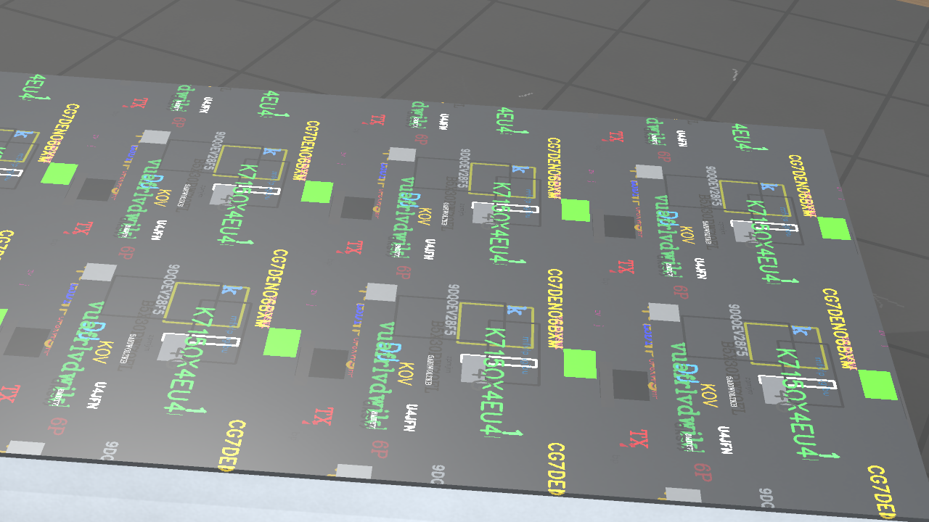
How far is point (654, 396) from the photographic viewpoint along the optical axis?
31.2 cm

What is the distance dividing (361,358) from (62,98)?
12.6cm

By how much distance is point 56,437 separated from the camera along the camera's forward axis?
0.292m

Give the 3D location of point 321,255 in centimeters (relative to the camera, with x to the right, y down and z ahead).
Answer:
(-3.0, -0.1, 34.6)

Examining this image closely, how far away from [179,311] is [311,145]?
2.88 inches

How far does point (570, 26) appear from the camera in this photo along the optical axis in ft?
1.638

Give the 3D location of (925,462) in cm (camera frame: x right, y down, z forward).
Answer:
(9.3, 4.1, 33.3)

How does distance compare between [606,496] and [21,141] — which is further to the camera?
[21,141]

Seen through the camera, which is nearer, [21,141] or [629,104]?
[21,141]

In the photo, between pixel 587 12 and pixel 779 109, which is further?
pixel 587 12

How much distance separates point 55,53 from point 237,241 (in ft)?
0.473

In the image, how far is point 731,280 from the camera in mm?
347

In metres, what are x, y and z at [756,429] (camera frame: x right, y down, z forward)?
(0.054, 0.031, 0.305)

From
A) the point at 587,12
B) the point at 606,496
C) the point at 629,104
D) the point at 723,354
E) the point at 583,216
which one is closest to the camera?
the point at 606,496

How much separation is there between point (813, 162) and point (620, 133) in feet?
0.153

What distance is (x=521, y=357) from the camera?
1.050 feet

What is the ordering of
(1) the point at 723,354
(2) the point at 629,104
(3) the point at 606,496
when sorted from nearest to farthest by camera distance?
(3) the point at 606,496 < (1) the point at 723,354 < (2) the point at 629,104

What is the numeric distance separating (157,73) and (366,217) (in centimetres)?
12.4

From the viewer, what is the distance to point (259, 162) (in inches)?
14.86

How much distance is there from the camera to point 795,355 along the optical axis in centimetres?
32.6

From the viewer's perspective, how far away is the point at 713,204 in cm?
37.3

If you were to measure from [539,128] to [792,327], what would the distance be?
9.3 centimetres

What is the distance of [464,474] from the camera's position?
0.290 metres
